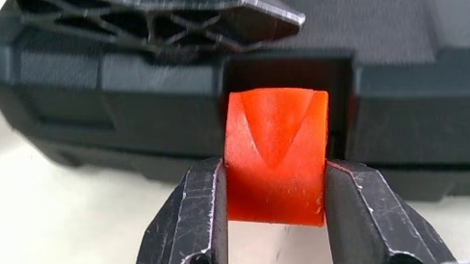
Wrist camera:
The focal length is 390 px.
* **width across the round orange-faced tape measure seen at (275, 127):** 2.6 cm
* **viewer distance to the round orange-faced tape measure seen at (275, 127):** 10.1 cm
